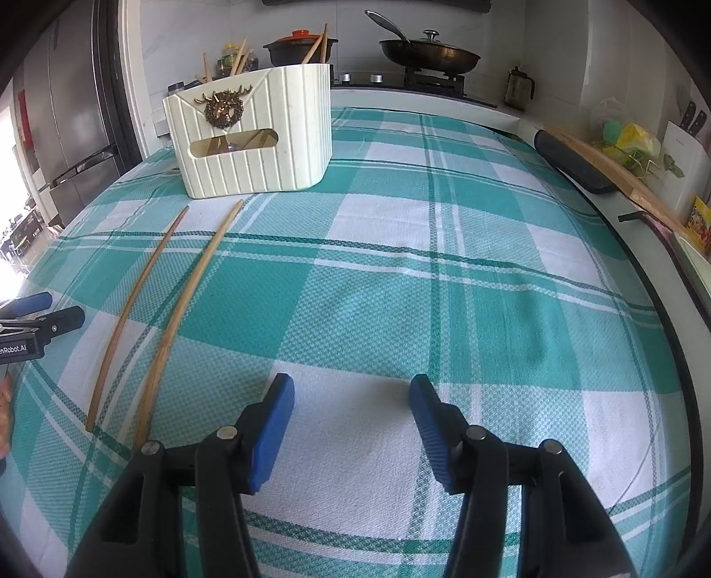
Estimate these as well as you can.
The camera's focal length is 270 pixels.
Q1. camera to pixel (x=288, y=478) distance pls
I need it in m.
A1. ~0.096 meters

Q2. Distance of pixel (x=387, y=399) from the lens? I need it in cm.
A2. ~11.9 centimeters

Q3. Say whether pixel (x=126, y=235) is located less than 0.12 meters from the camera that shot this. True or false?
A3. False

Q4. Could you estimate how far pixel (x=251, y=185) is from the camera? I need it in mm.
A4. ~236 millimeters

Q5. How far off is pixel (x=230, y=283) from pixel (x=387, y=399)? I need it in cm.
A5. ~12.1 centimeters

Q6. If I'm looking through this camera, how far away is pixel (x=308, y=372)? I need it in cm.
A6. ~12.8 centimeters

